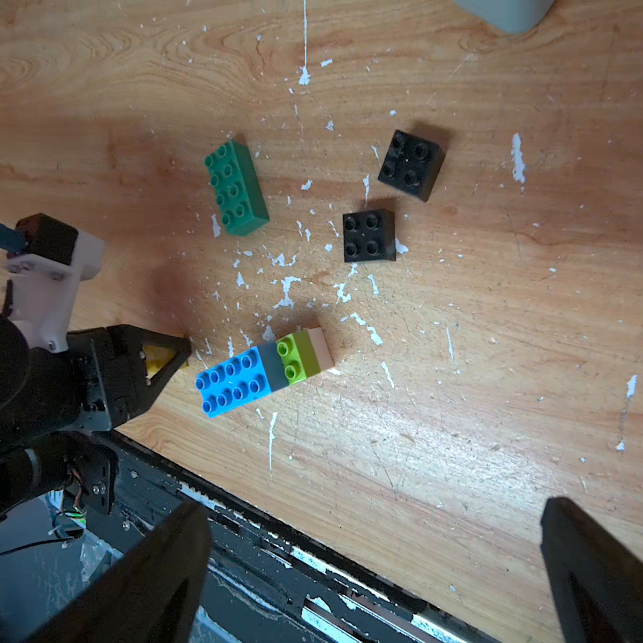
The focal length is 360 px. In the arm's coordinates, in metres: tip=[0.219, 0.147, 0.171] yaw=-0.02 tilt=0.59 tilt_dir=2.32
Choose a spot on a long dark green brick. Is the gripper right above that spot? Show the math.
Long dark green brick: at (237, 189)
Spot straight below the gripper: (477, 383)
Offset right in the image: about -0.183 m
Offset up in the image: about 0.130 m
Image right, in the arm's axes = (cos(yaw), sin(yaw)) = (cos(-0.02), sin(-0.02)) = (1.000, -0.020)
Image up, in the arm's axes = (-sin(yaw), cos(yaw)) = (0.020, 1.000)
Move = offset right * image right + offset up * image up = -0.183 * (1.000, -0.020) + 0.130 * (0.020, 1.000) = (-0.180, 0.134) m
Goal = tip + move = (0.219, 0.147) + (-0.180, 0.134) = (0.039, 0.281) m
Length of the move = sqrt((-0.180)^2 + 0.134^2) = 0.224 m
Lined up (within 0.02 m)? 0.224 >= 0.02, so no
